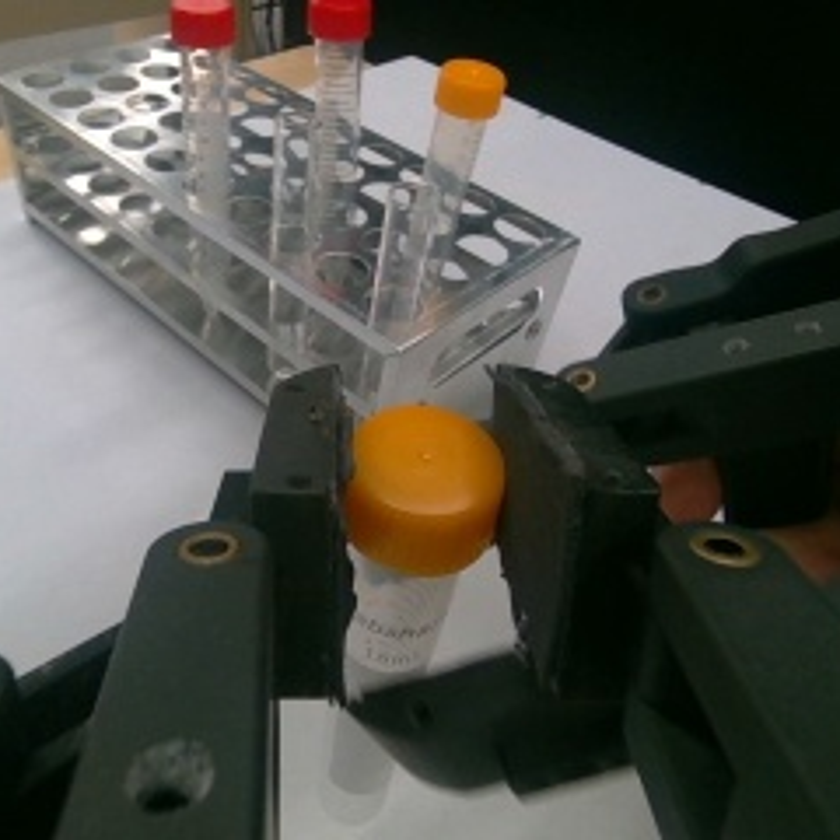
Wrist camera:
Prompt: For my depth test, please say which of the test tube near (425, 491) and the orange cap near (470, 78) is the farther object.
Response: orange cap

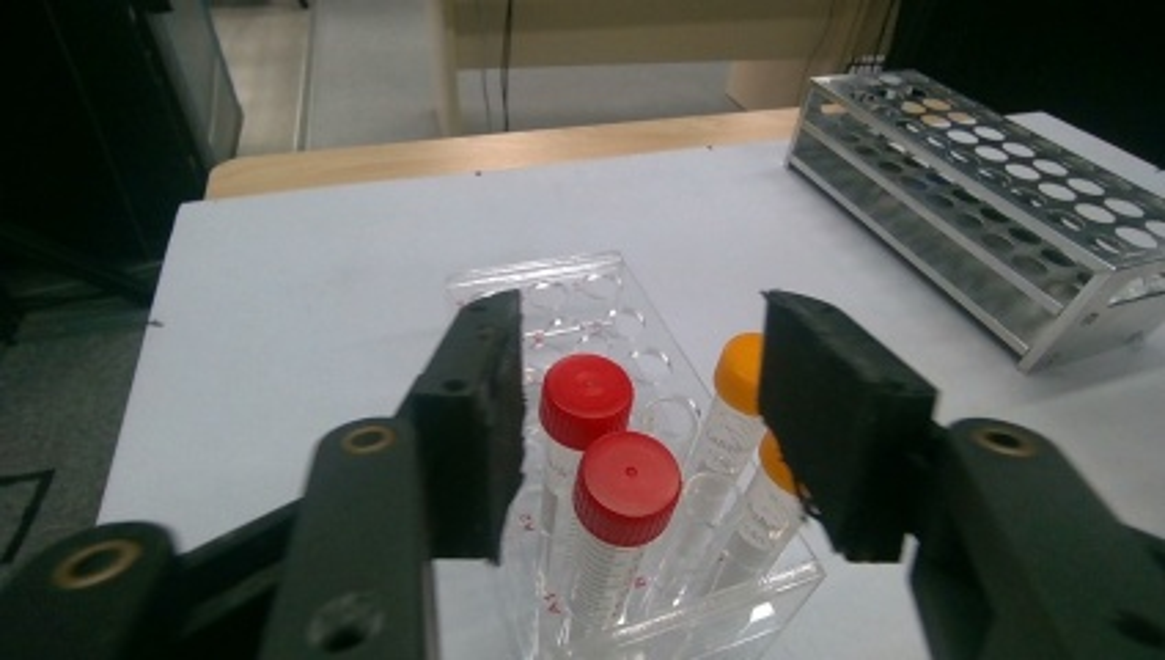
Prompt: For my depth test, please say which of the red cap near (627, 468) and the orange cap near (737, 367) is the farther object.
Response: orange cap

